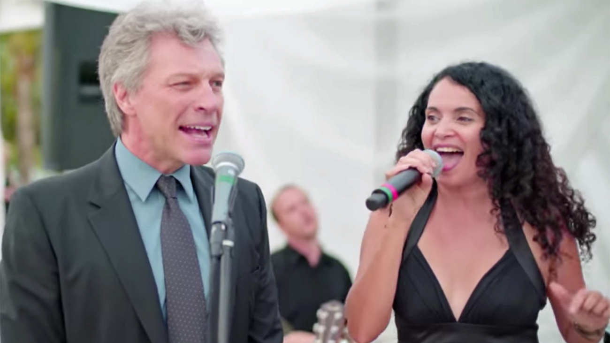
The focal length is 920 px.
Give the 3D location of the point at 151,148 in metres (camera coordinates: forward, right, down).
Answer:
(2.62, -0.44, -0.07)

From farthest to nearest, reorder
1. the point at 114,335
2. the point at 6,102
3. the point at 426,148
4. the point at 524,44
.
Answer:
the point at 6,102 > the point at 524,44 > the point at 426,148 > the point at 114,335

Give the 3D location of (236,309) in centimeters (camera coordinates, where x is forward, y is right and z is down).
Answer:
(262, -20, 40)

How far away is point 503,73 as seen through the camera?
10.8 ft

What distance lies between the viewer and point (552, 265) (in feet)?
10.0

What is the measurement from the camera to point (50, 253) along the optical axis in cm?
244

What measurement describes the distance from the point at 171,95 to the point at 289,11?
279 centimetres

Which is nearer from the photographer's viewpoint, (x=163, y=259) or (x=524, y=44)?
(x=163, y=259)

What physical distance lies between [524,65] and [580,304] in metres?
1.98

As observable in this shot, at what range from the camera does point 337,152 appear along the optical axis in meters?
5.26

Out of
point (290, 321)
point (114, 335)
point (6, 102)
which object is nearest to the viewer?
point (114, 335)

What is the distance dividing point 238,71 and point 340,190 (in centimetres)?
91

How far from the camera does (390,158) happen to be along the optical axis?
5066 mm

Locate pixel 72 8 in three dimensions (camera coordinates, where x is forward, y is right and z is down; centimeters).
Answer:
(587, -149, -104)

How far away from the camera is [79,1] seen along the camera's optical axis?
15.8 feet

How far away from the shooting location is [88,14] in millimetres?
5887

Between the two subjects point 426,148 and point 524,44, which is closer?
point 426,148

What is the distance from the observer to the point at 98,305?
2.44 meters

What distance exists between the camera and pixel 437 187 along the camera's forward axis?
10.7 feet

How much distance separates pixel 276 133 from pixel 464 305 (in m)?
2.52

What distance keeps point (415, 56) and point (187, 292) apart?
268 centimetres

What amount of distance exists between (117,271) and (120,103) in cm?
51

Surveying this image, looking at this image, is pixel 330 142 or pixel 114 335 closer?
pixel 114 335
